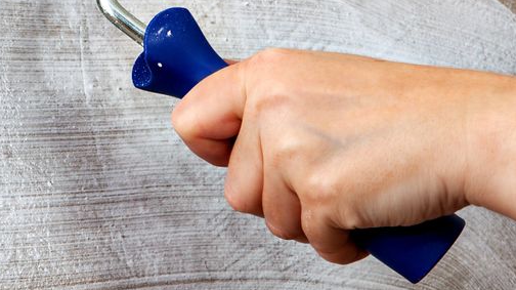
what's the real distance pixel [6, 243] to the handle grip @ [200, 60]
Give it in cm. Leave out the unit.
13.3

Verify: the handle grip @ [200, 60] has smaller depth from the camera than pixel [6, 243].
yes

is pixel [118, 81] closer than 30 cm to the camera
no

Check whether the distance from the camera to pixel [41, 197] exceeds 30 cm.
yes

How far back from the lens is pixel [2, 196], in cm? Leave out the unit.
52.8

